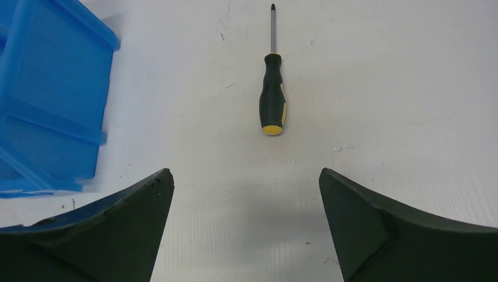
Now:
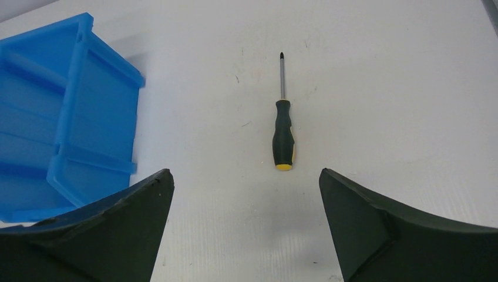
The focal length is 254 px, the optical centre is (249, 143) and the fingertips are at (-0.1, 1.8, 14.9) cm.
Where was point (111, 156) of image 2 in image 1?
[75, 121]
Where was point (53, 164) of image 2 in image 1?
out of view
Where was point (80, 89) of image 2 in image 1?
[29, 36]
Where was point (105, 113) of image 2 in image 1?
[67, 72]
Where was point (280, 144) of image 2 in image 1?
[268, 104]
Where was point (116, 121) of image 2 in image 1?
[82, 83]
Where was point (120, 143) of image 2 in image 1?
[87, 108]
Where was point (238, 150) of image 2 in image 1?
[220, 114]
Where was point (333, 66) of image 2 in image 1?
[333, 15]
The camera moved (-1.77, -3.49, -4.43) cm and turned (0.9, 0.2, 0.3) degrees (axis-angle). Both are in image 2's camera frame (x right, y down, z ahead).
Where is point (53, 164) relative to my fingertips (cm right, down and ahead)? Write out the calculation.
Same point in image 1: out of view, so can't triangulate
Estimated depth ~ 24.6 cm
Right of the camera ~ -19.2 cm
Down from the camera ~ 2.1 cm
From the fingertips = (right, down, depth) - fingertips = (-19.2, 2.1, 24.6) - (-0.1, 1.8, 14.9) = (-19.1, 0.3, 9.7) cm
Between the fingers? no
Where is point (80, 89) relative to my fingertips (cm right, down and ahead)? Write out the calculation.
Same point in image 1: (29, 36)
Lens distortion: small
Corrected for the turn = (29, 36) rotated by (-0.9, -0.2, -0.3) degrees = (28, 42)
Parallax in x = 28 - 80 = -52 px
Pixels from centre = 28 - 249 = -221 px
Depth = (focal length * move right - pixels from centre * move ahead) / parallax = (254 * (-1.77) - (-221) * (-4.43)) / (-52) = (-449.58 - 979.03) / (-52) = -1428.61 / (-52) = 27.5 cm
Right of the camera ~ -18.5 cm
Down from the camera ~ -5.9 cm
From the fingertips = (right, down, depth) - fingertips = (-18.5, -5.9, 27.5) - (-0.1, 1.8, 14.9) = (-18.4, -7.7, 12.6) cm
Between the fingers? no
